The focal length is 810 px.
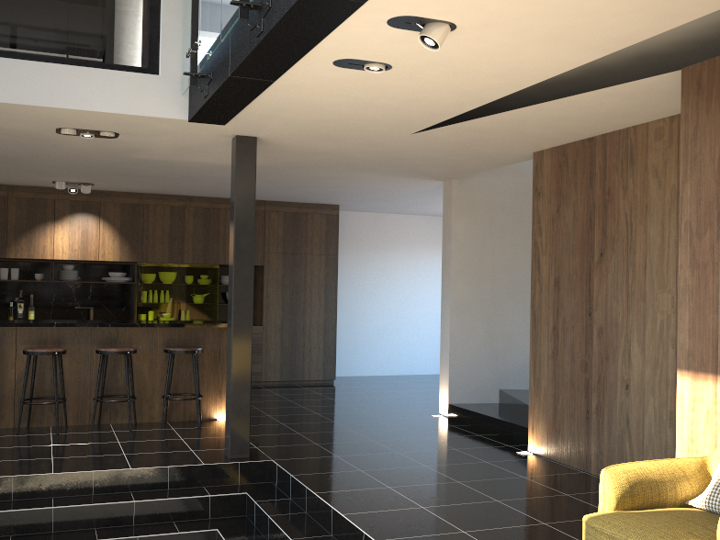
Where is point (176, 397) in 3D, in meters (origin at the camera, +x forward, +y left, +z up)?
(8.57, 1.93, -1.34)

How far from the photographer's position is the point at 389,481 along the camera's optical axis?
6056 millimetres

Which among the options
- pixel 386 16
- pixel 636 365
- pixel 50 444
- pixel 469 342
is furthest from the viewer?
pixel 469 342

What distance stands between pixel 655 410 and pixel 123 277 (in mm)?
7988

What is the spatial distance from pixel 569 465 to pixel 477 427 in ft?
6.27

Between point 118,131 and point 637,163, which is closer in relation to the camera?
point 637,163

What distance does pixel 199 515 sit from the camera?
245 inches

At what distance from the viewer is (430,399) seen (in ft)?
34.8

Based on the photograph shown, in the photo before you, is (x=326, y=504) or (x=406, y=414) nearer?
(x=326, y=504)

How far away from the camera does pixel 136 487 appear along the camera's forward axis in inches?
249

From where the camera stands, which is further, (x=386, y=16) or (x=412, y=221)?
(x=412, y=221)

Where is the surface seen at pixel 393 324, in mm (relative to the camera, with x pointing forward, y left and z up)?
(13567, -560, -912)

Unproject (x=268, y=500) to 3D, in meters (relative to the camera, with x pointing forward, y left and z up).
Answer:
(6.16, 0.69, -1.74)

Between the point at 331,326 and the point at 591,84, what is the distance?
6866 mm

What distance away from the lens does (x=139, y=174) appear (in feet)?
31.0

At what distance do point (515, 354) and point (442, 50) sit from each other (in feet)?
18.4

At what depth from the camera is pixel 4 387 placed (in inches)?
314

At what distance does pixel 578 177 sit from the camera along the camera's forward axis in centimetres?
670

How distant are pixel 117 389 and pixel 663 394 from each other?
5.34 metres

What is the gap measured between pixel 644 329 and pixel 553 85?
6.41 ft

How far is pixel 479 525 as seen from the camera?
4.96m

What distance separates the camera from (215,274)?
39.5ft

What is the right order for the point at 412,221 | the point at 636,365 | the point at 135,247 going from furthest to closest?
the point at 412,221 > the point at 135,247 > the point at 636,365
